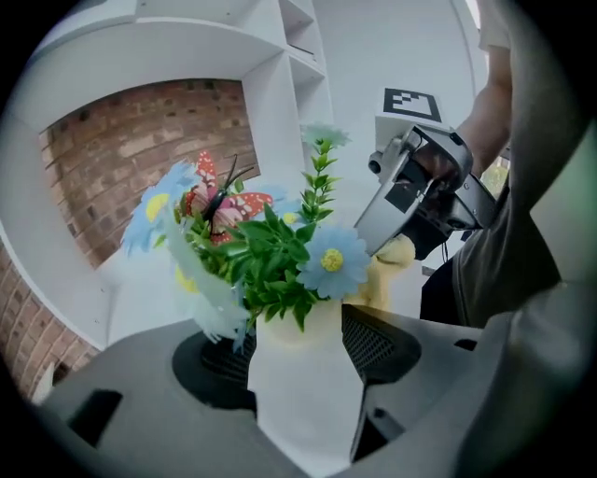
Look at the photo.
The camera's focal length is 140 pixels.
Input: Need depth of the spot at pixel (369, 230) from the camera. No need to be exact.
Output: 4 inches.
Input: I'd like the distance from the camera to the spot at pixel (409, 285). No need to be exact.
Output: 7 inches.
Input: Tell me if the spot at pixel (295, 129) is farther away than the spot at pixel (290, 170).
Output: No.
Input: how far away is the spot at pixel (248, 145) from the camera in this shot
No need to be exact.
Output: 23 inches.
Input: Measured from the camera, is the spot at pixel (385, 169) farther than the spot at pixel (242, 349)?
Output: Yes.
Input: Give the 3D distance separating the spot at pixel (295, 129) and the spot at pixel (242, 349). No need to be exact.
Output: 21 inches.
